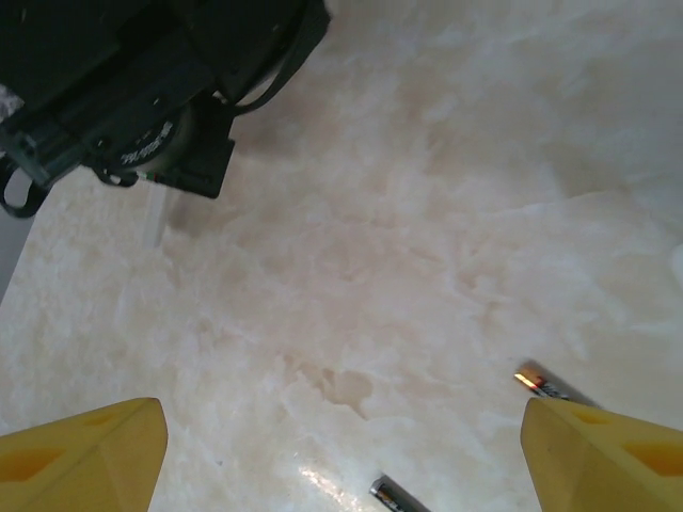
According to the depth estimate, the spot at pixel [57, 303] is 48.7 cm from the camera.
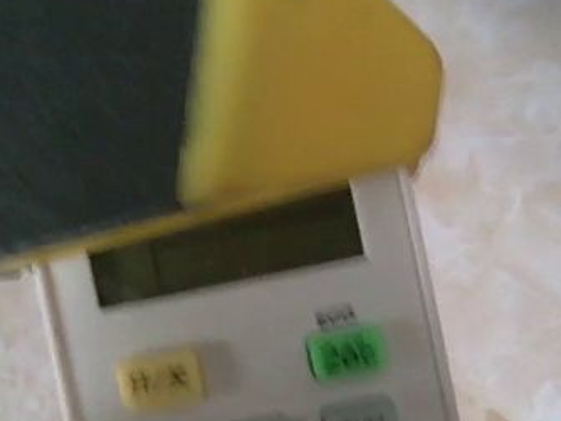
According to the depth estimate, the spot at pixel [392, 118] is 8.3 cm from the camera.
